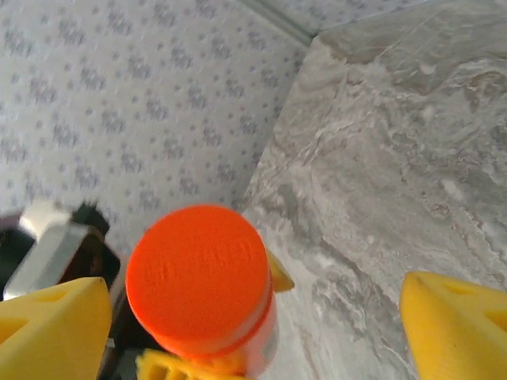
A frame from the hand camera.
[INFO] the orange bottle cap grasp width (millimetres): 49
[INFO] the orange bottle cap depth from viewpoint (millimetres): 130
